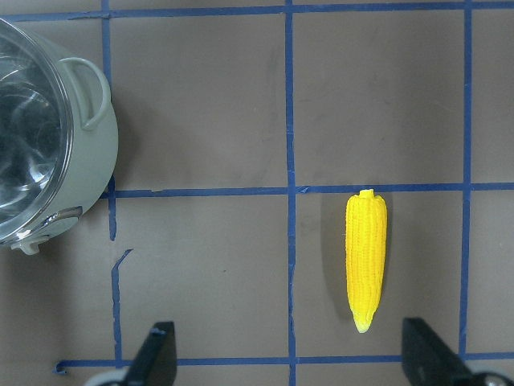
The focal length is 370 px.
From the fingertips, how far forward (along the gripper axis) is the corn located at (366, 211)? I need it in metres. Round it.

It's 0.30 m.

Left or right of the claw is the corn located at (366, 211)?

Right, that's it.

